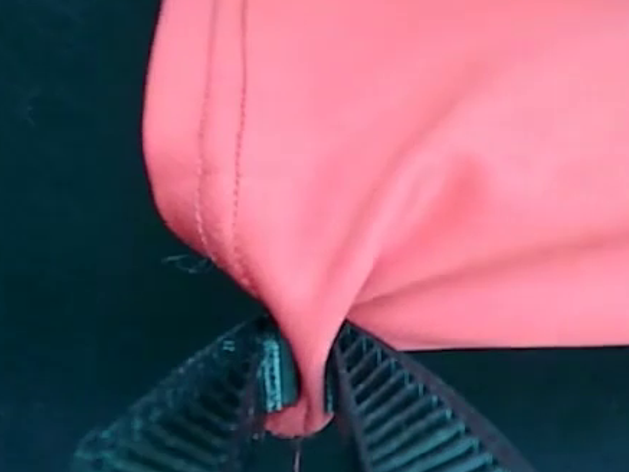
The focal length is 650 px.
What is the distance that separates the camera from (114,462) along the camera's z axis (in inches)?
3.44

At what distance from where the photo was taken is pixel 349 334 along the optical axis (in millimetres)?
126

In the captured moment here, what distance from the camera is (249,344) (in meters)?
0.122

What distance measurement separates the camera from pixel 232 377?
4.33 inches

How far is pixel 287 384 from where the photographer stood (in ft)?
0.415

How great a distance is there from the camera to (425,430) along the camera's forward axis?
0.096 metres

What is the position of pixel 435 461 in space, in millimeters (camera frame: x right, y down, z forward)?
(17, 31, 90)

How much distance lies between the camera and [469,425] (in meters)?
0.096

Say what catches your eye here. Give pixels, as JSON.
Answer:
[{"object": "red shirt", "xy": [517, 117]}]

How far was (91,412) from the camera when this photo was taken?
0.225 metres

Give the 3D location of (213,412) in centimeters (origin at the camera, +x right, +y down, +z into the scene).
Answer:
(-1.5, 2.6, 9.9)
